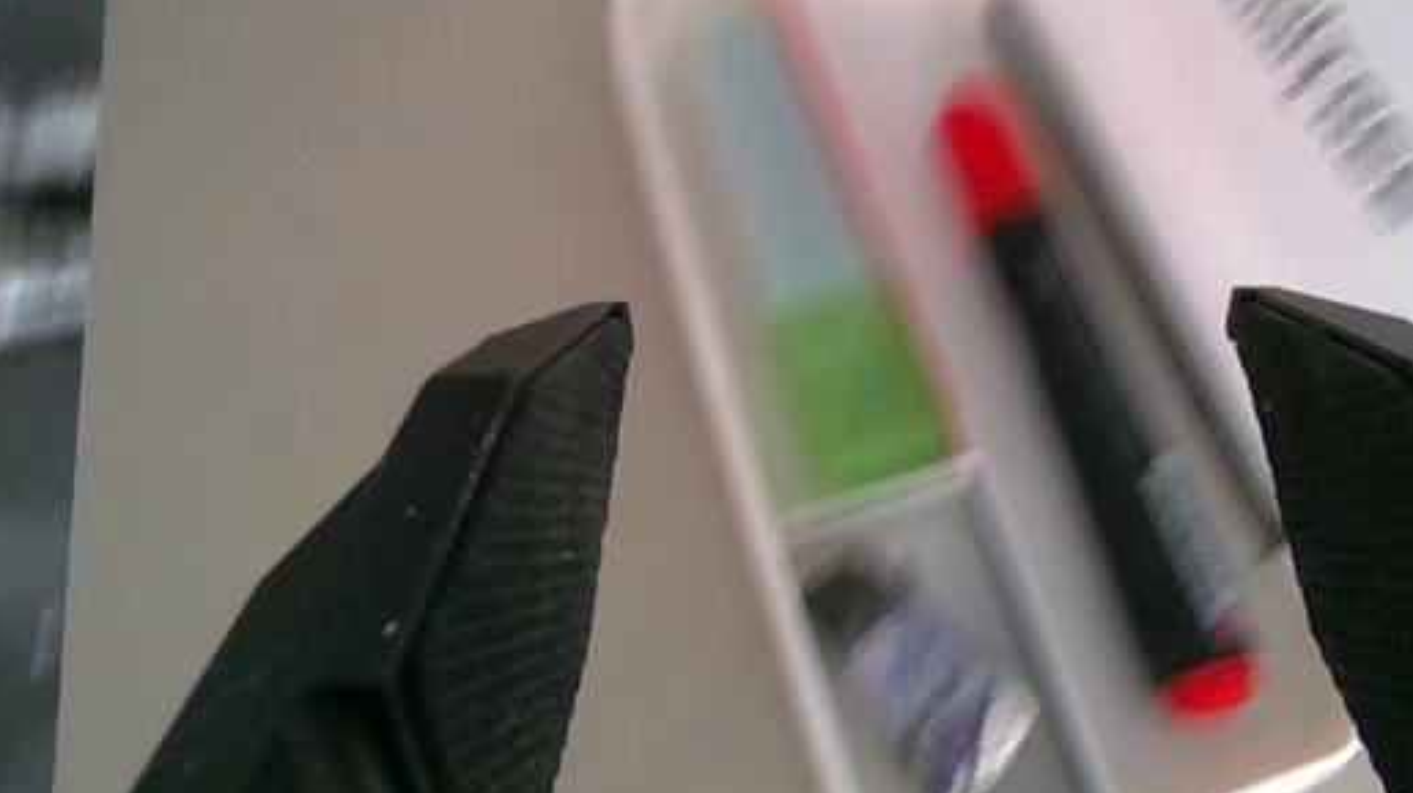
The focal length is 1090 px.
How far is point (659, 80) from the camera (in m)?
0.249
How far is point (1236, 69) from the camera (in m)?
0.193
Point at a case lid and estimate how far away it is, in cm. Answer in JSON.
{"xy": [1373, 50], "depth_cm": 16.3}
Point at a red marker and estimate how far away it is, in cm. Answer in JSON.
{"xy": [1178, 594], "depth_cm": 17.9}
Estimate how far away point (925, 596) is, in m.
0.194
